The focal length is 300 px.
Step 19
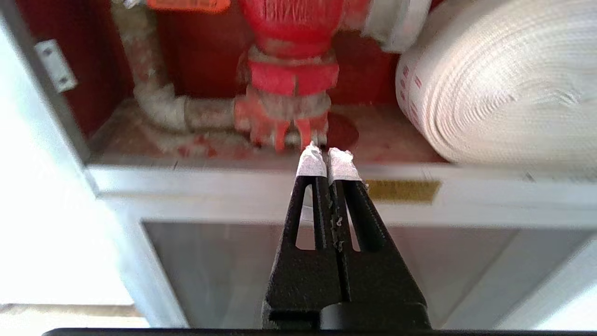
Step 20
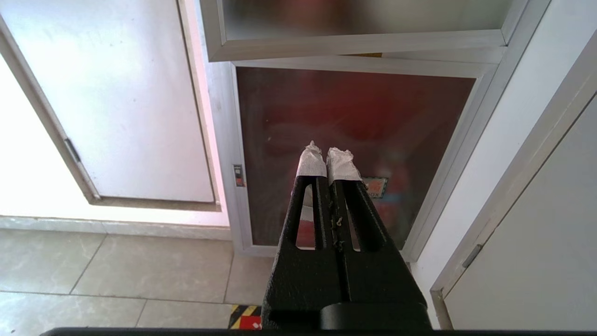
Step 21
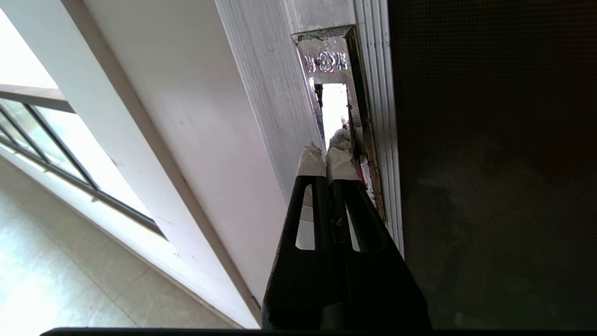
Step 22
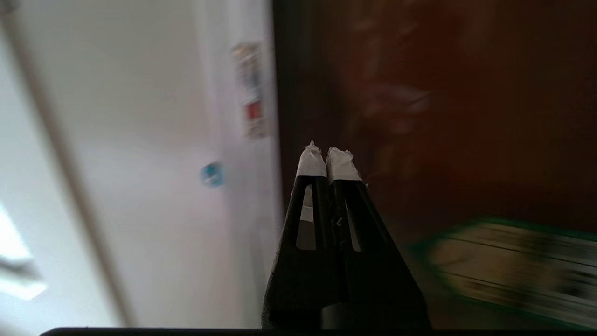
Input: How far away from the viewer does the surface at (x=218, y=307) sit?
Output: 854 millimetres from the camera.
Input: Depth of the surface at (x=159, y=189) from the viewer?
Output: Roughly 724 millimetres from the viewpoint.
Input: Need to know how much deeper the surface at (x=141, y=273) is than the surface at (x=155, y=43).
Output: 351 millimetres.
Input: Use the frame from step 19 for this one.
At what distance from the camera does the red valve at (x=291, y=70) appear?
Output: Roughly 280 millimetres from the viewpoint.
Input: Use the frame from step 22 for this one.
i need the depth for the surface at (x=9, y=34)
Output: Somewhere near 669 millimetres.
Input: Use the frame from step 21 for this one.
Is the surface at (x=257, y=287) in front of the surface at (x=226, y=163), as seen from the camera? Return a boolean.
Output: false
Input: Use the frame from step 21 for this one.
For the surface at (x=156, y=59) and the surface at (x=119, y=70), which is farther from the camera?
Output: the surface at (x=119, y=70)
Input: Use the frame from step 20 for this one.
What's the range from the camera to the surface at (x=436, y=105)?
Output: That's 722 millimetres.
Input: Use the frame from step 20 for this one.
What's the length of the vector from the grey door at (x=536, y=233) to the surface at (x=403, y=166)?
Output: Around 340 millimetres.
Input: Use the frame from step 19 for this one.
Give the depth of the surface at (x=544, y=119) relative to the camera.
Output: It's 298 millimetres away.
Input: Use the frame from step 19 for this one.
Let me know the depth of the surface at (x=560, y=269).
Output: About 419 millimetres.
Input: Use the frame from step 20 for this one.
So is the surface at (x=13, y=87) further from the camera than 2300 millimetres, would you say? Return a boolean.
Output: false
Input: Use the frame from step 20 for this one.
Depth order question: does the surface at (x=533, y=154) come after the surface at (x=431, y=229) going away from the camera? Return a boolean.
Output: false
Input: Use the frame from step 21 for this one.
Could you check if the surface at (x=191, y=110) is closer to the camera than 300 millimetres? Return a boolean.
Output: false
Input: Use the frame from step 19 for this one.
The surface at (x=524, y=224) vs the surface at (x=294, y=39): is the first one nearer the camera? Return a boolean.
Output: false
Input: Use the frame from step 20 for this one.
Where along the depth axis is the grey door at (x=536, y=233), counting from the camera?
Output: 598 millimetres, roughly.
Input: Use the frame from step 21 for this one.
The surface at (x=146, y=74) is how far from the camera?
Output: Approximately 563 millimetres.
